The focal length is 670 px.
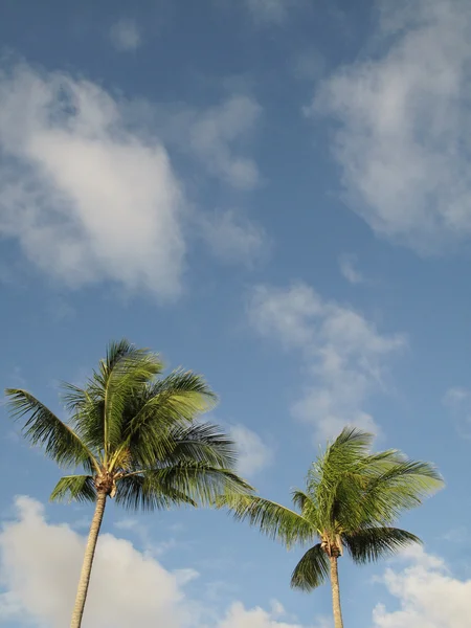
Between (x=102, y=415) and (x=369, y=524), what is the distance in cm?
953

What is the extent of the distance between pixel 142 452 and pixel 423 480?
8.64m

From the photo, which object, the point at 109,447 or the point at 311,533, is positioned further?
the point at 311,533

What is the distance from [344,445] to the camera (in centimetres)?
2216

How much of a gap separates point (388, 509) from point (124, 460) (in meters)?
8.29

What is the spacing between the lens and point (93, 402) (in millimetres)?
19250

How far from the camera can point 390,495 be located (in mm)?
20547

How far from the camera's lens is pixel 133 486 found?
64.7ft

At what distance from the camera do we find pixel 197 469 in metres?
19.3

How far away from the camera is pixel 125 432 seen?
19000mm

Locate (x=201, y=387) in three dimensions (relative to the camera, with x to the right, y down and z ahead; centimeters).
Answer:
(-100, 218, 1964)

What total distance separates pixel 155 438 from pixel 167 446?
521 millimetres

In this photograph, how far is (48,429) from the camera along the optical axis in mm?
18906

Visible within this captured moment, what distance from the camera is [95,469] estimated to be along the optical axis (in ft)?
61.4

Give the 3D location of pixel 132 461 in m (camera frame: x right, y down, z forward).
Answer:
(-2.97, 4.24, 19.19)

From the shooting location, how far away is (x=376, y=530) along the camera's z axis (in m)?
22.2

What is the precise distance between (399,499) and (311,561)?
4.74 meters

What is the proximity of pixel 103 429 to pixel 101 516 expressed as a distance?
2409 millimetres

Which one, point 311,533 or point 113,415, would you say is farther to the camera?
point 311,533

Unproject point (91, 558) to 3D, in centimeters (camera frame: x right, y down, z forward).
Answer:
(-375, 637, 1736)
